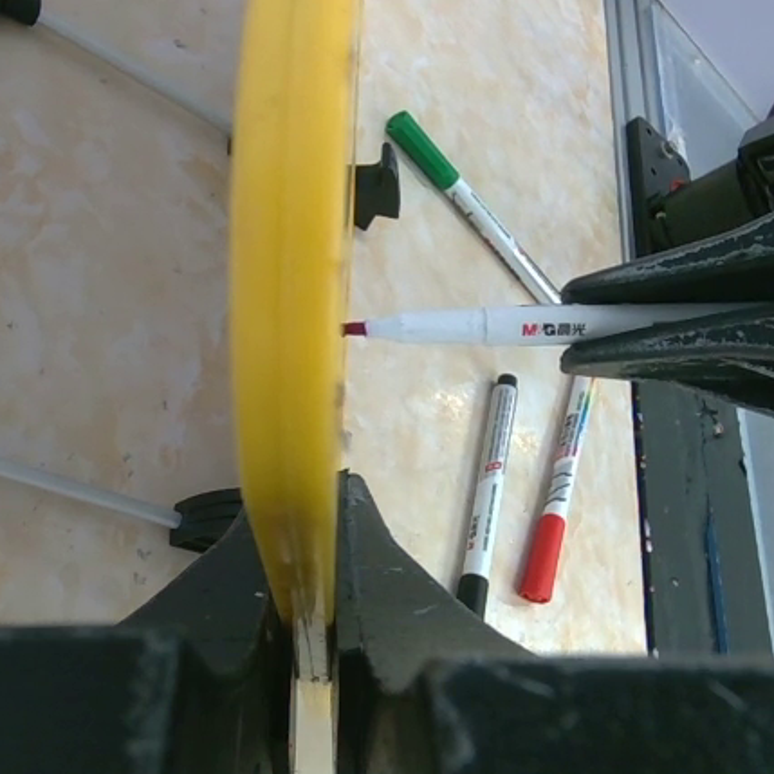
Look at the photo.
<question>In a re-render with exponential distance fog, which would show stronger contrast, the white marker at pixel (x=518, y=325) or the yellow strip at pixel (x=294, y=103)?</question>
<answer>the yellow strip</answer>
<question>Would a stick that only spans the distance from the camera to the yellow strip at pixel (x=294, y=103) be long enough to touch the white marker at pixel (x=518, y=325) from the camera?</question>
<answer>no</answer>
